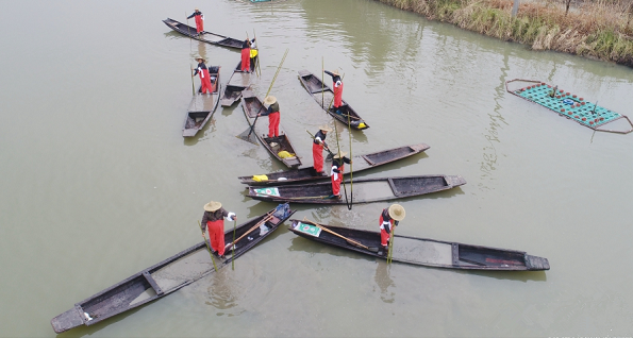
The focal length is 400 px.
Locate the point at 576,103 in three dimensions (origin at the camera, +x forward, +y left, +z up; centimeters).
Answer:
(1528, -1003, 253)

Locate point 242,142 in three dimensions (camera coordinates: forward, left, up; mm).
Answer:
(12831, 2420, 846)

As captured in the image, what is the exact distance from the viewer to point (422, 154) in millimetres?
12629

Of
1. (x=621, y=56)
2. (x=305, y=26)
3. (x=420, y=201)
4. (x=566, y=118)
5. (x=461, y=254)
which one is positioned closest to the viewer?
(x=461, y=254)

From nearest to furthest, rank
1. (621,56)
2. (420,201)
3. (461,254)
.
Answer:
(461,254), (420,201), (621,56)

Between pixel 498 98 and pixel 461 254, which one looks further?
pixel 498 98

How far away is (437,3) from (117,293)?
21.9 m

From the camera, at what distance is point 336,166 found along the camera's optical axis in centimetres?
999

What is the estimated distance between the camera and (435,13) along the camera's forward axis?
22.8 m

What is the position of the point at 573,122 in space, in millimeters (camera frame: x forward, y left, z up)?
(14198, -9244, 1661)

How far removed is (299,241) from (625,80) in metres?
16.6

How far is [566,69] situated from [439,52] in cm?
562

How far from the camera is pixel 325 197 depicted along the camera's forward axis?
34.1 ft

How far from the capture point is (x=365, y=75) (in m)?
17.2

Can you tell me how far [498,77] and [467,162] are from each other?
6.99 meters

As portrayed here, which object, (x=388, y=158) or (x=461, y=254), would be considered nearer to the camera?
(x=461, y=254)

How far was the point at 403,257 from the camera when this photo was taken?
29.4ft

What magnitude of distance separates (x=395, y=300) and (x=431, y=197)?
361cm

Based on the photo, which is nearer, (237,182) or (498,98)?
(237,182)

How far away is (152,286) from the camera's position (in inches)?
316

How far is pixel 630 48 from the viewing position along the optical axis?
17.8 m

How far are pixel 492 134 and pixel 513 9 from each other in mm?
10256

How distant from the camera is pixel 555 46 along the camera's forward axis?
19.3 m
